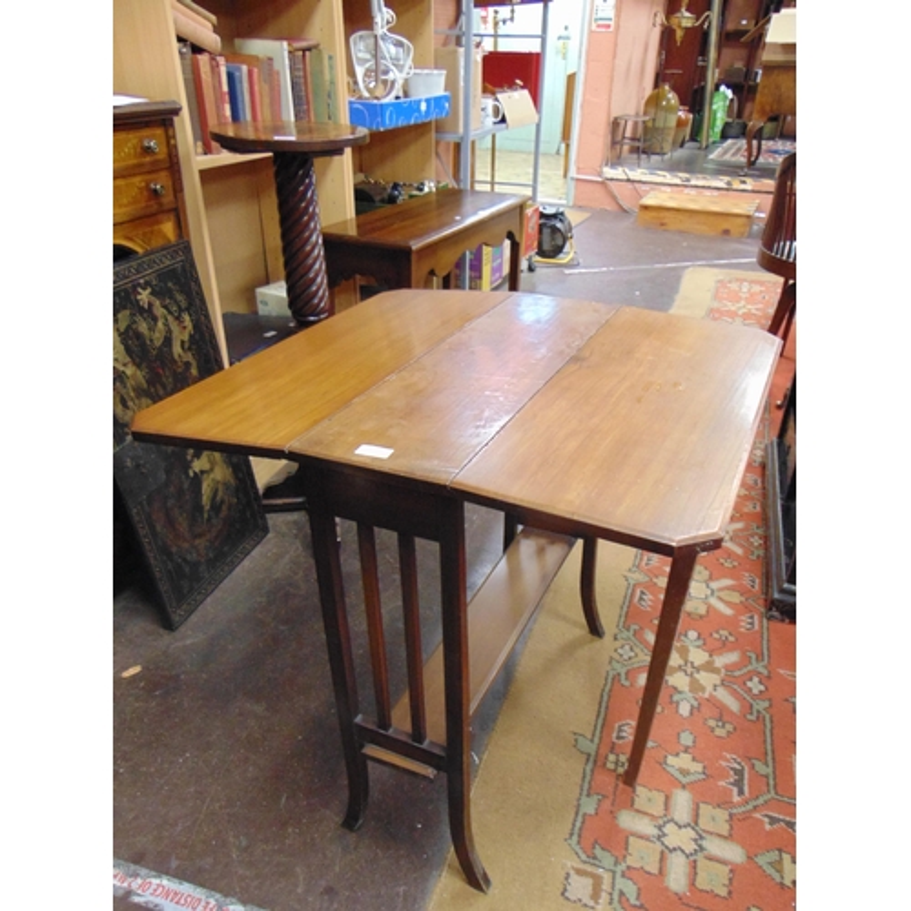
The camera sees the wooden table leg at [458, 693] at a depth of 1.47 metres.
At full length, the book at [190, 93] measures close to 0.25 metres.
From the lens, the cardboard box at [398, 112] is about 2.82 metres away.
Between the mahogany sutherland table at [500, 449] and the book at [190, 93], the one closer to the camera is the mahogany sutherland table.
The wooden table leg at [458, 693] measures 0.03 metres across.
